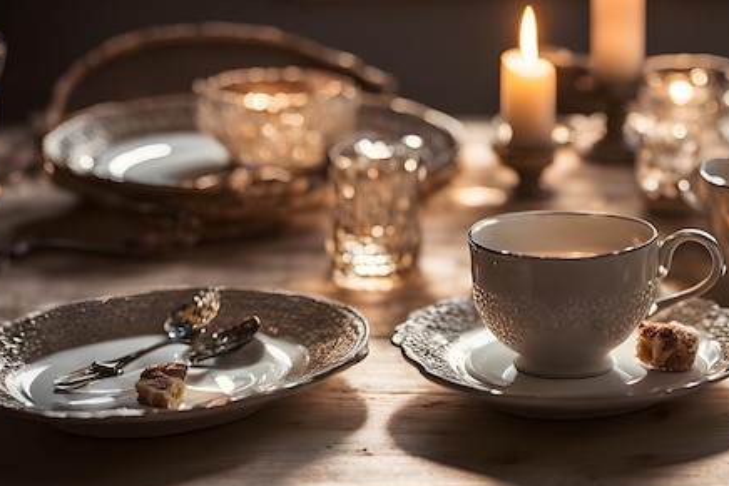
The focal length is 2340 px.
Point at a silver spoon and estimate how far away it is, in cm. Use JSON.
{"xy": [193, 353], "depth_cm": 99.1}
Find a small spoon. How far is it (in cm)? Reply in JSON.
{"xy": [174, 333], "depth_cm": 102.1}
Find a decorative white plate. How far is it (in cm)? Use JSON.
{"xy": [206, 171], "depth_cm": 132.6}
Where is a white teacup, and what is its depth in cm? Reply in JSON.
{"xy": [572, 284], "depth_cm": 93.6}
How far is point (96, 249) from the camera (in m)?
1.191
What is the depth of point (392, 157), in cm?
117.1
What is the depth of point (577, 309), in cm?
93.9
